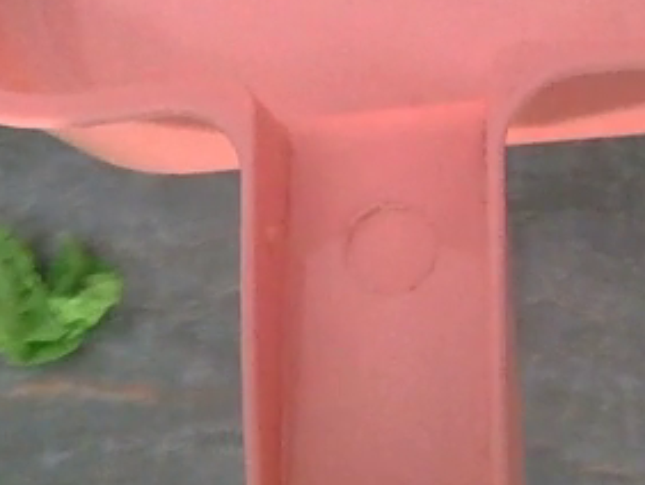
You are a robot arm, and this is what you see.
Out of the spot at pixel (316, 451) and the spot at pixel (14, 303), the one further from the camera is the spot at pixel (14, 303).
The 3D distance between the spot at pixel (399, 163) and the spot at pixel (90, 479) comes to 26.7 cm.
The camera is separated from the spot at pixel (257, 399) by 8.3 cm.
